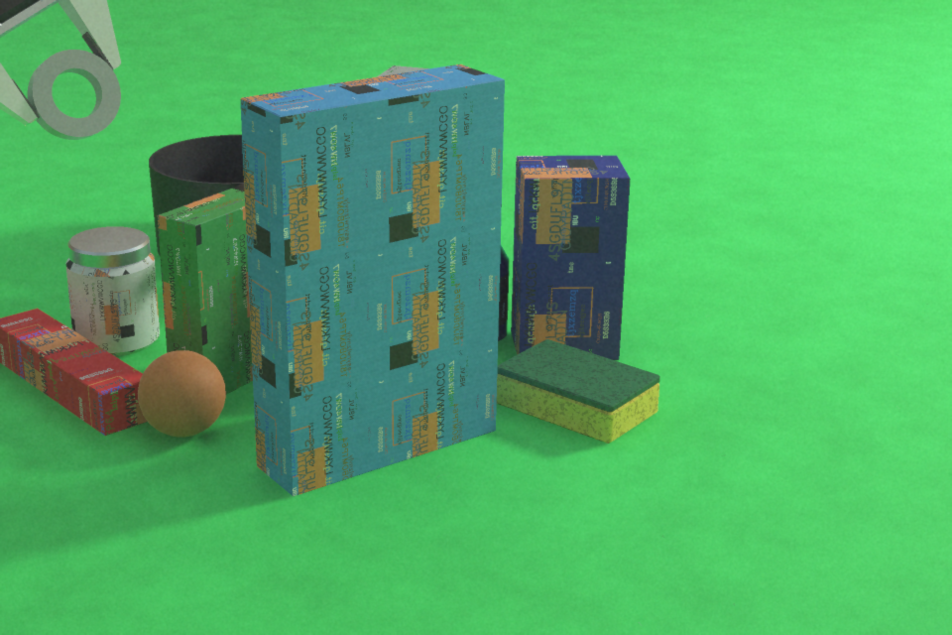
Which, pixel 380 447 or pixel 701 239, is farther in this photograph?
pixel 701 239

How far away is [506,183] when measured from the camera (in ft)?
5.774

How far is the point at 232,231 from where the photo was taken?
118.6cm

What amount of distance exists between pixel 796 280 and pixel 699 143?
1.568 ft

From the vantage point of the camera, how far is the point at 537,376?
1193 millimetres

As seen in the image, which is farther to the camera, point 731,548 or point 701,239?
point 701,239

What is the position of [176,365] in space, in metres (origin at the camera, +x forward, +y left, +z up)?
(1.129, 0.227, -0.036)

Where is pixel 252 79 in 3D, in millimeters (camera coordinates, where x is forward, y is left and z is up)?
(2188, 328, 349)

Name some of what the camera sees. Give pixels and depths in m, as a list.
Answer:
- ball (181,393): 1.121 m

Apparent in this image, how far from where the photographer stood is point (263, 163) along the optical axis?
999 mm

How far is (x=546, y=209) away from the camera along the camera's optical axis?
1.244 meters

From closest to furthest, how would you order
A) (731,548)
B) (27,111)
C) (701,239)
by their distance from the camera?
(27,111), (731,548), (701,239)

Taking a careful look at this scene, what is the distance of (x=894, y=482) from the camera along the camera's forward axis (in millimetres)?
1113

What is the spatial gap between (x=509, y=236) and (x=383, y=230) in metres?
0.554

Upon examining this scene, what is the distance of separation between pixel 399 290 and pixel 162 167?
0.556 m

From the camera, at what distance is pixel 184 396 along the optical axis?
1.121m

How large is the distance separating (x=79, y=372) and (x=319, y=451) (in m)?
0.230

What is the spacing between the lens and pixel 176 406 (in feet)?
3.677
